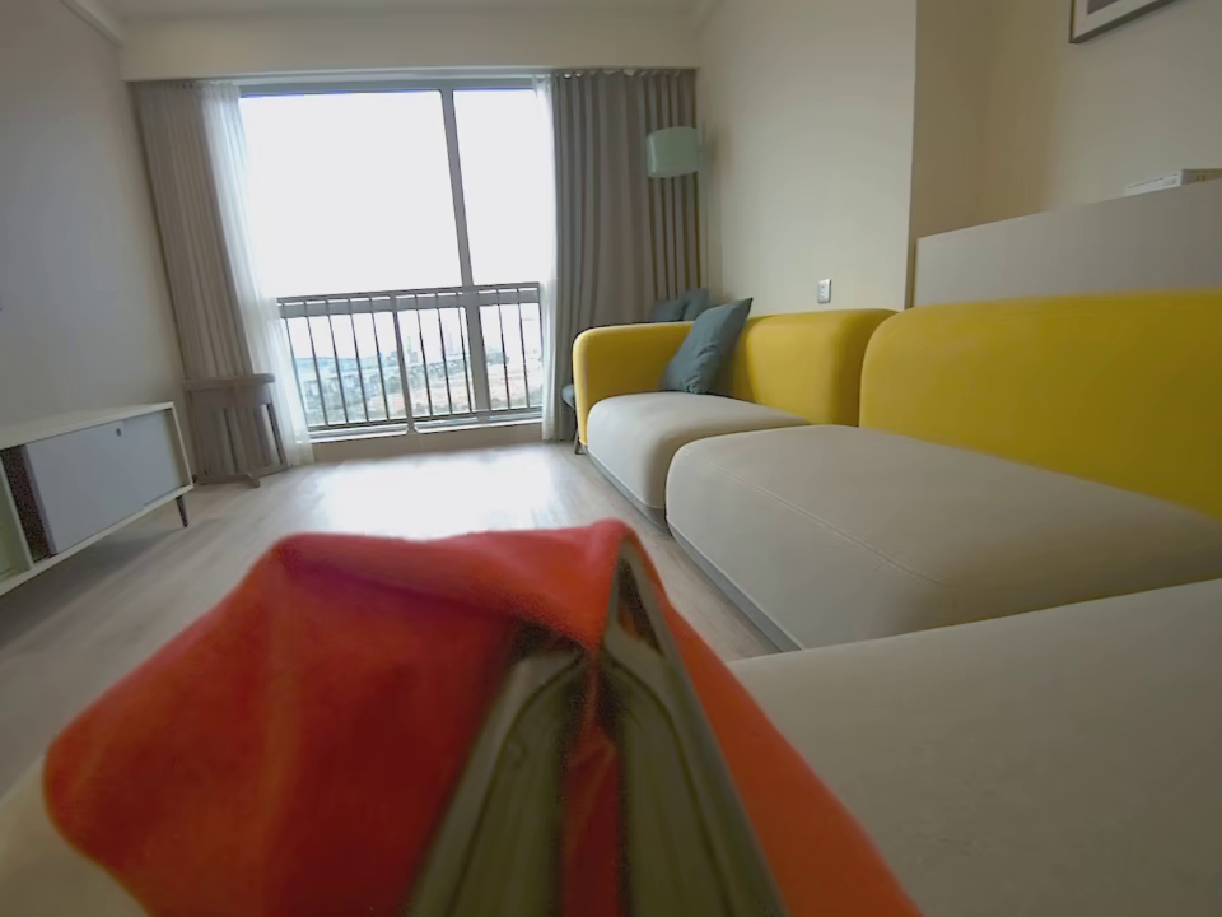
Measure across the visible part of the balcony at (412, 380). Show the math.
Physical span ~ 87.4 cm
Endpoints: (407, 291), (416, 431)
Apparent span = sqrt((416 - 407)**2 + (431 - 291)**2) = 140 px
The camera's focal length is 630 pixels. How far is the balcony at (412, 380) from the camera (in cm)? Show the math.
Depth = focal length * physical span / apparent span = 630 * 87.4 / 140 = 393.3 cm
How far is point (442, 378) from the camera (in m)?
4.040
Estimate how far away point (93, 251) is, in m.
2.670
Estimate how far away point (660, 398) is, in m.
2.574
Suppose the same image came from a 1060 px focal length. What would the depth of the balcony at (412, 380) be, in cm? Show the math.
Depth = focal length * physical span / apparent span = 1060 * 87.4 / 140 = 661.7 cm
